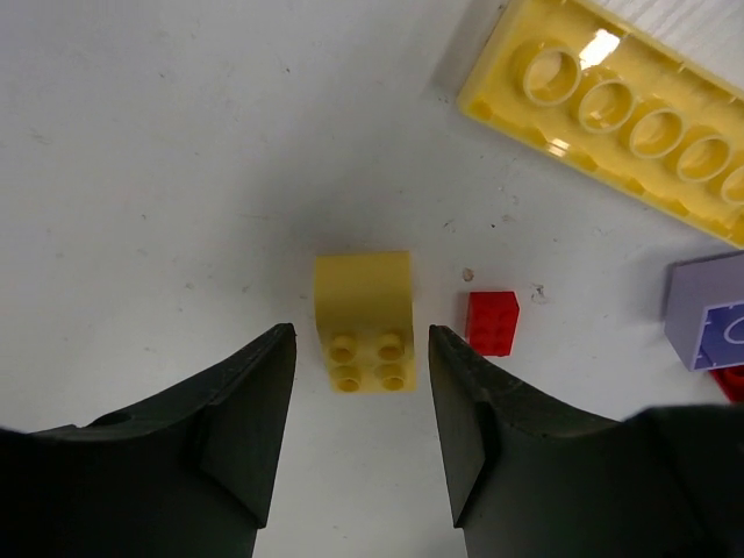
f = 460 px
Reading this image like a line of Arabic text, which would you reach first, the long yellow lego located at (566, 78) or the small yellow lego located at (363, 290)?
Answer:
the long yellow lego
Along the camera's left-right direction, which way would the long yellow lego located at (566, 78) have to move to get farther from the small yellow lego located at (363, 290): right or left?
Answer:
right
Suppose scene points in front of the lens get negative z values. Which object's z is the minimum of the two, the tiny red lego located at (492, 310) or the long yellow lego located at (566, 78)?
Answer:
the tiny red lego
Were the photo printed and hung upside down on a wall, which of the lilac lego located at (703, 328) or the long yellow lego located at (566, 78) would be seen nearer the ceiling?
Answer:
the lilac lego
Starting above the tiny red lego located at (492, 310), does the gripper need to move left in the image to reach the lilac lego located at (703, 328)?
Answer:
no
